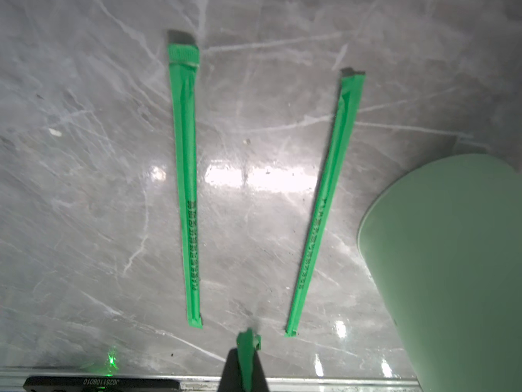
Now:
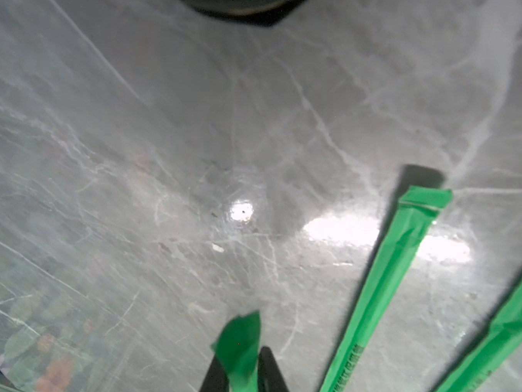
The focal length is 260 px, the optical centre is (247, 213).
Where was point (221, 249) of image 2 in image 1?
[59, 133]
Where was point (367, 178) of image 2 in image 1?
[145, 45]
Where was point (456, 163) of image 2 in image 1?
[197, 26]
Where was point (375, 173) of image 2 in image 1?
[149, 40]
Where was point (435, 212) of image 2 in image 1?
[194, 68]
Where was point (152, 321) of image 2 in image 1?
[23, 228]
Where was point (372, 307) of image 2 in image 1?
[190, 166]
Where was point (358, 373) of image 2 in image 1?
[206, 233]
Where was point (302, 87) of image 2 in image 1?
out of view
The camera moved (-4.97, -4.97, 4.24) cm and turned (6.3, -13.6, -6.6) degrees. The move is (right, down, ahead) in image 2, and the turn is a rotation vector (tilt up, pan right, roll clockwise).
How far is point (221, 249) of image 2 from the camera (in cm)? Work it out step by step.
Same point in image 1: (59, 133)
Lens distortion: small
Corrected for the turn = (59, 133) rotated by (-6.3, 13.6, 6.6) degrees = (151, 156)
Parallax in y = 156 - 249 = -93 px
Pixels from centre = 156 - 213 = -57 px
Depth = (focal length * move down - pixels from centre * move ahead) / parallax = (260 * (-4.97) - (-57) * 4.24) / (-93) = (-1292.2 - (-241.68)) / (-93) = -1050.52 / (-93) = 11.3 cm
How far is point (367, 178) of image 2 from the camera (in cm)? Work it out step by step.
Same point in image 1: (145, 45)
Lens distortion: small, but non-square pixels can throw off triangulation
Estimated depth ~ 8.9 cm
